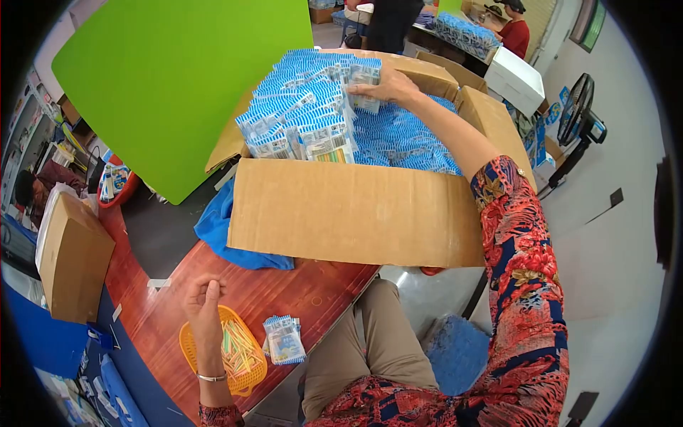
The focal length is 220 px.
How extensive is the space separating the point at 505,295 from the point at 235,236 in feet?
1.053

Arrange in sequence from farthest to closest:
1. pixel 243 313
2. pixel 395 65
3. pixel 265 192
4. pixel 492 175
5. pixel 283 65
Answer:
1. pixel 243 313
2. pixel 395 65
3. pixel 283 65
4. pixel 265 192
5. pixel 492 175

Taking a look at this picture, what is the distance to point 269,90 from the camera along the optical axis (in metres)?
0.307

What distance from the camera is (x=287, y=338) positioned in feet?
1.383

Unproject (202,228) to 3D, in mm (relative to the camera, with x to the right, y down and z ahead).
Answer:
(-351, 38, 507)

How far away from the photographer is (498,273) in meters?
0.176

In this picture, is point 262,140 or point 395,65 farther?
point 395,65

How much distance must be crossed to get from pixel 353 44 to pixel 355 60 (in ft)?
5.454

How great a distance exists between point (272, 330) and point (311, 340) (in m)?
0.091

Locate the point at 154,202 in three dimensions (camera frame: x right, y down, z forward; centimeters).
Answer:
(-60.9, -3.8, 55.6)

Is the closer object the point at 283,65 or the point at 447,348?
the point at 283,65

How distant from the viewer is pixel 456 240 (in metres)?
0.250

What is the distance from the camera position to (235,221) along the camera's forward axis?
27.4 centimetres

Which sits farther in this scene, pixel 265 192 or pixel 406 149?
pixel 406 149

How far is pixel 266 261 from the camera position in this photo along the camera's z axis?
48.5 centimetres

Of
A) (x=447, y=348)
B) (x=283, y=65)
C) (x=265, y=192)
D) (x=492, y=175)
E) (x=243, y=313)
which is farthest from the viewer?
(x=447, y=348)

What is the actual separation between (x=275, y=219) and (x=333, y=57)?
332 millimetres

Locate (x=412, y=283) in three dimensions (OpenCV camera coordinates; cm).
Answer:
(40.2, 36.8, 107.1)

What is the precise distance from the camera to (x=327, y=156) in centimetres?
31.2

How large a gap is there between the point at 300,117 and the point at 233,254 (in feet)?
1.188

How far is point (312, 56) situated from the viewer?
350 mm

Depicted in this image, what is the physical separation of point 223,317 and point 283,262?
20.8 cm

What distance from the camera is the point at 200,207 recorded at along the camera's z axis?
0.538 m
